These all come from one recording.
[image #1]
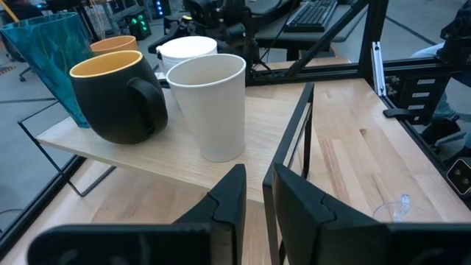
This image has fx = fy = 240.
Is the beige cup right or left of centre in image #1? left
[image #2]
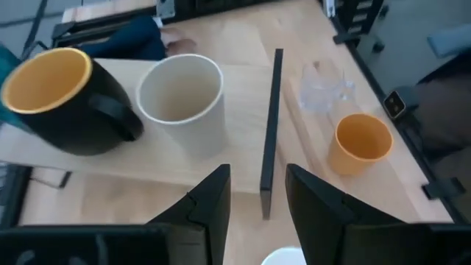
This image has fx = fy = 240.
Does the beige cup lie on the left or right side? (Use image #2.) right
